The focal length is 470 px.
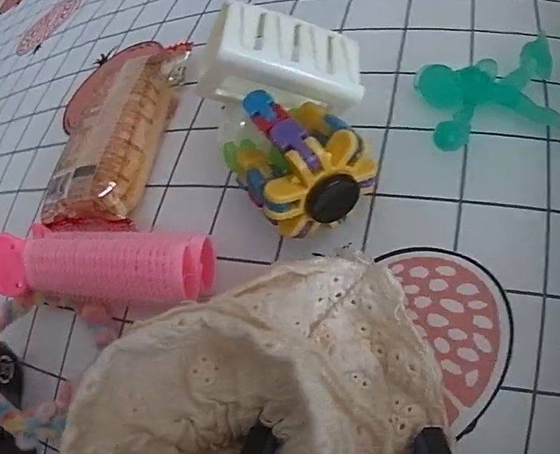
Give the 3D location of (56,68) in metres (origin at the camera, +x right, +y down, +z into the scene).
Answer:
(-0.160, -0.118, 0.295)

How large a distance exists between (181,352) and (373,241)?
72 millimetres

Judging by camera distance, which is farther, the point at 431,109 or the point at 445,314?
the point at 431,109

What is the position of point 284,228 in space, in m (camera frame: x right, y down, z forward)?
(0.001, 0.000, 0.144)

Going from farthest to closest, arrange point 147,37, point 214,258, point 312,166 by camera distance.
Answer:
point 147,37
point 214,258
point 312,166

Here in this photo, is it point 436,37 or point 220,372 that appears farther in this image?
point 436,37

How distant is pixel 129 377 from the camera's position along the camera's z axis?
10.8 cm

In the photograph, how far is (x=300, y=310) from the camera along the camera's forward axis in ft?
0.377

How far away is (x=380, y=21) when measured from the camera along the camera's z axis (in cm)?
19.6

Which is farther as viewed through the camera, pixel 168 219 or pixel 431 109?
pixel 168 219

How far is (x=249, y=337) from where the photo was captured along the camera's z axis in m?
0.102

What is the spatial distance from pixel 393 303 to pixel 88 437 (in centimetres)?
8.9

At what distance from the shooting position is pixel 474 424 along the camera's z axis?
11.2cm

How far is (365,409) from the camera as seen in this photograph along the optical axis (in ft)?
0.340

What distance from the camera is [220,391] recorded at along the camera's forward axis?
0.104 meters

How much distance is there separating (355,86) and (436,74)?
0.032 meters

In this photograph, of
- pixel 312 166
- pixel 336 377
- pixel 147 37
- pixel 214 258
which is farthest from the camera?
pixel 147 37

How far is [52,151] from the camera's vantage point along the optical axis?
0.245m

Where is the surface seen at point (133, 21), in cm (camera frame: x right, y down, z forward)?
(-9.8, -13.8, 27.9)

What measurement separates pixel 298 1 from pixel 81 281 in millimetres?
169

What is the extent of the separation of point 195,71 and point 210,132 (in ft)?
0.156

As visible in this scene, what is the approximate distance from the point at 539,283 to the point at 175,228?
13.1 cm

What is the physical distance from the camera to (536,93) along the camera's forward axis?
153mm
